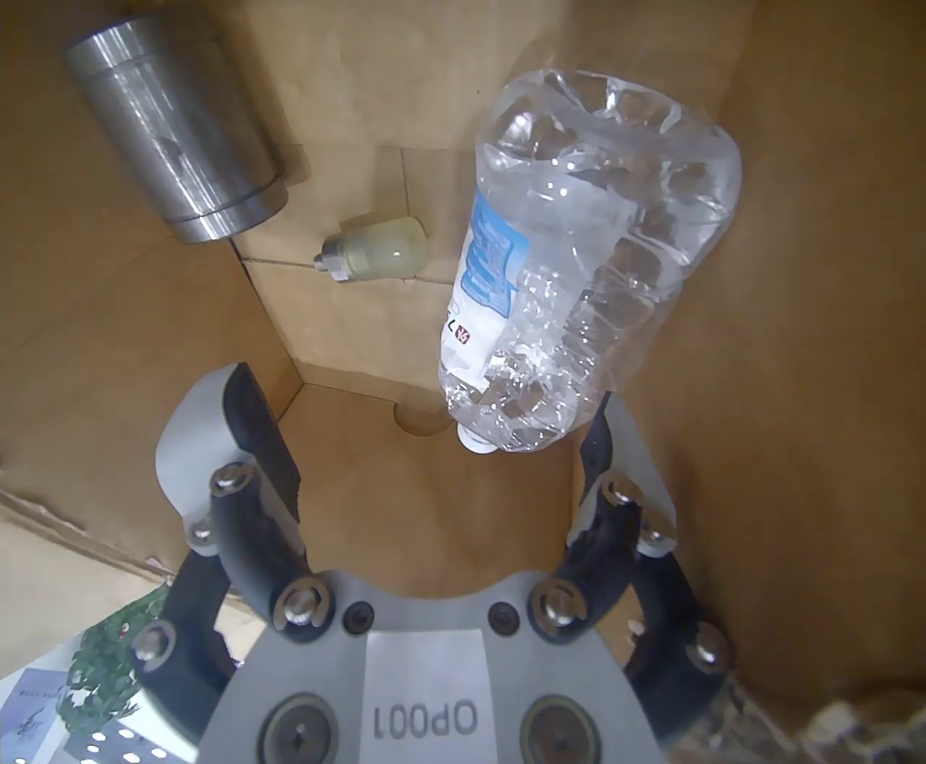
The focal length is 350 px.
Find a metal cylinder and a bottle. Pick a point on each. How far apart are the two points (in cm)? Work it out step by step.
Metal cylinder: pixel (159, 80), depth ≈ 10.2 cm
Bottle: pixel (605, 189), depth ≈ 9.7 cm
Difference in the image plane ≈ 14.6 cm
Depth difference = 10.2 − 9.7 = 0.5 cm
Straight-line distance = √(difference in the image plane² + depth difference²) = √(14.6² + 0.5²) = 14.6 cm
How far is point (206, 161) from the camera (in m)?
0.12
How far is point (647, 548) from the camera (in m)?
0.08
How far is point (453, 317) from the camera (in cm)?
15.6
